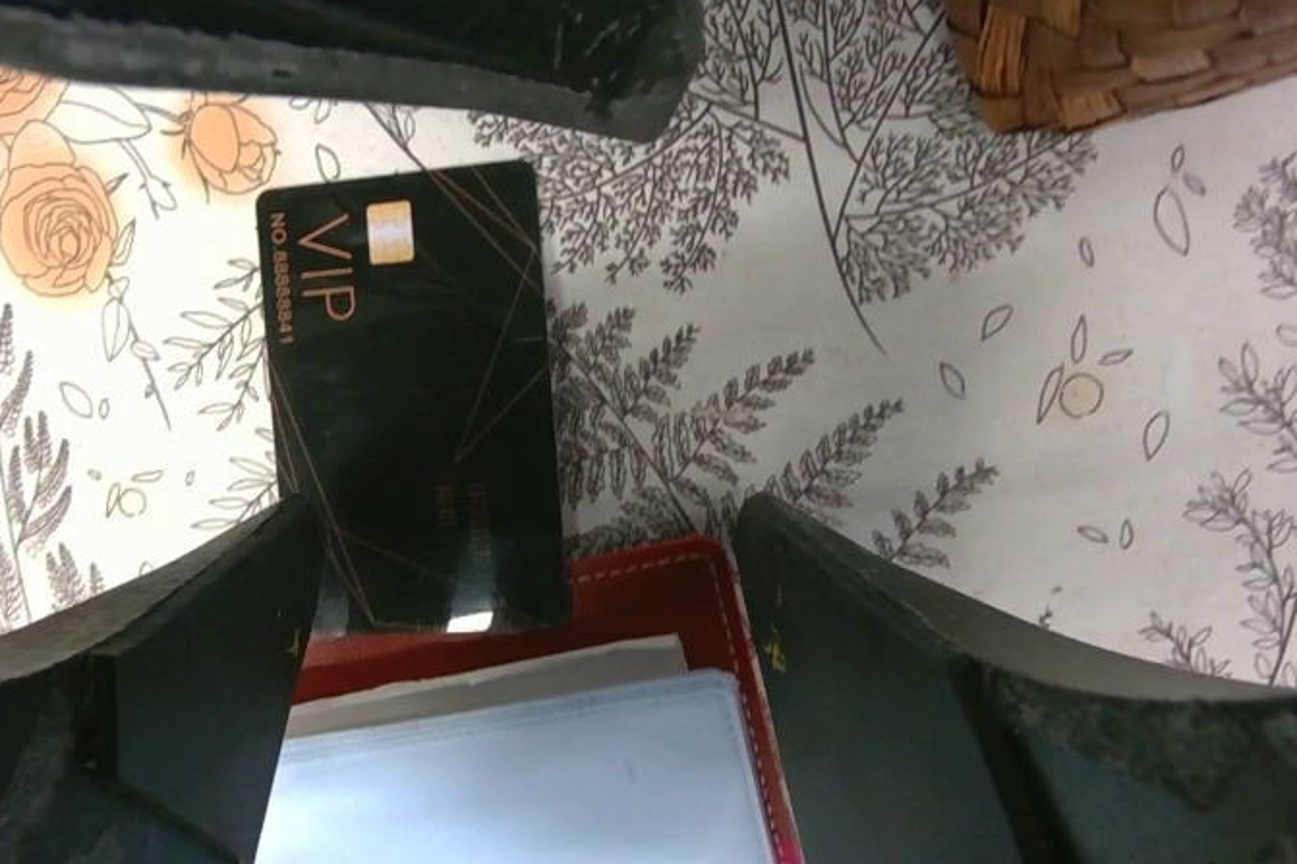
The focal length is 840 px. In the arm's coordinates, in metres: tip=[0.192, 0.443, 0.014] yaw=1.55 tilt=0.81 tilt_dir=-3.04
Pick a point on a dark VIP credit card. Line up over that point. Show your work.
Dark VIP credit card: at (401, 256)
Going straight down, the gripper lands at: (532, 504)
Error right in the image: about -0.024 m
Error up in the image: about 0.047 m
Image right, in the arm's axes = (cos(yaw), sin(yaw)) = (cos(1.55), sin(1.55)) = (0.021, 1.000)
Image up, in the arm's axes = (-sin(yaw), cos(yaw)) = (-1.000, 0.021)
Move = error right * image right + error up * image up = -0.024 * (0.021, 1.000) + 0.047 * (-1.000, 0.021) = (-0.048, -0.023) m
Target = tip + move = (0.192, 0.443) + (-0.048, -0.023) = (0.144, 0.420) m
Distance to move = sqrt((-0.048)^2 + (-0.023)^2) = 0.053 m
Lined up before moving (within 0.02 m)? 0.053 >= 0.02, so no
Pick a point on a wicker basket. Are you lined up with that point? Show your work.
Wicker basket: at (1112, 28)
Going straight down, the gripper lands at: (532, 504)
Error right in the image: about 0.079 m
Error up in the image: about 0.069 m
Image right, in the arm's axes = (cos(yaw), sin(yaw)) = (cos(1.55), sin(1.55)) = (0.021, 1.000)
Image up, in the arm's axes = (-sin(yaw), cos(yaw)) = (-1.000, 0.021)
Move = error right * image right + error up * image up = 0.079 * (0.021, 1.000) + 0.069 * (-1.000, 0.021) = (-0.067, 0.080) m
Target = tip + move = (0.192, 0.443) + (-0.067, 0.080) = (0.125, 0.523) m
Distance to move = sqrt((-0.067)^2 + 0.080^2) = 0.104 m
Lined up (within 0.02 m)? 0.104 >= 0.02, so no
